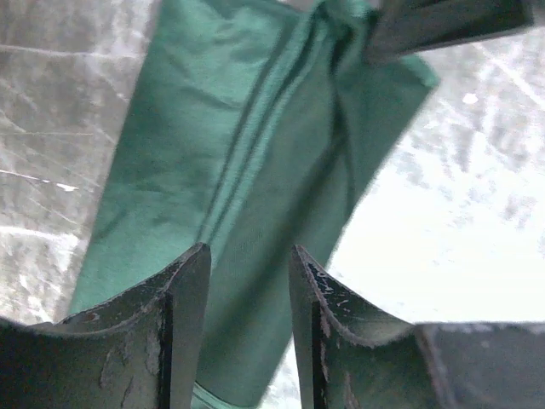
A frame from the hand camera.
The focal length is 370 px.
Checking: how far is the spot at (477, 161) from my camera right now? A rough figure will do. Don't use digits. Ten inches
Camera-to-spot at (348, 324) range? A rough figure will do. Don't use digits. Three inches
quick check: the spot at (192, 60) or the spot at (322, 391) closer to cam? The spot at (322, 391)
